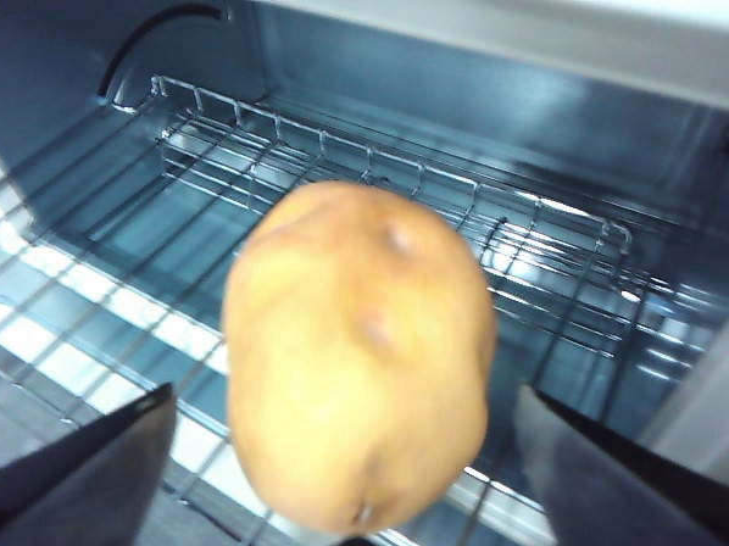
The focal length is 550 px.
Operator: Is the oven near [460, 85] within a radius of 5 inches around the gripper fingertips? Write 1 for yes and 0 for no.
Robot: 0
Operator: What's the planar correction from the current tool axis to the potato near [361, 356]?
Robot: 0.1 inches right; 0.8 inches up
